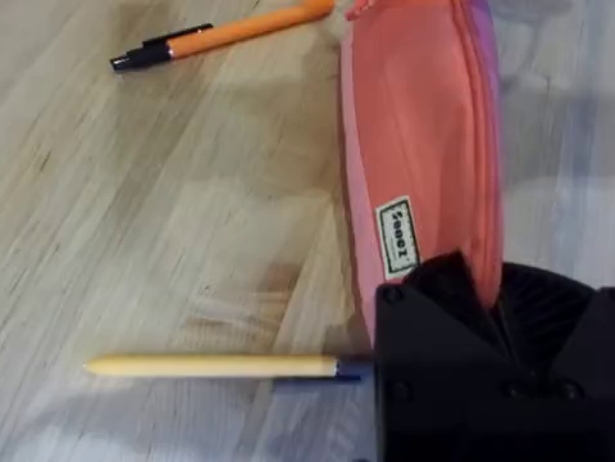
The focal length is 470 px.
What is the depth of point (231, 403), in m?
0.222
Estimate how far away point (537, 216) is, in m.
0.297
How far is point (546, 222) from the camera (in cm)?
29.7
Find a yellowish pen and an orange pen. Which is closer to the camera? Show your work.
Yellowish pen: at (210, 366), depth ≈ 22.0 cm
Orange pen: at (223, 32), depth ≈ 28.8 cm
Comparison: 22.0 < 28.8
Closer to the camera: yellowish pen
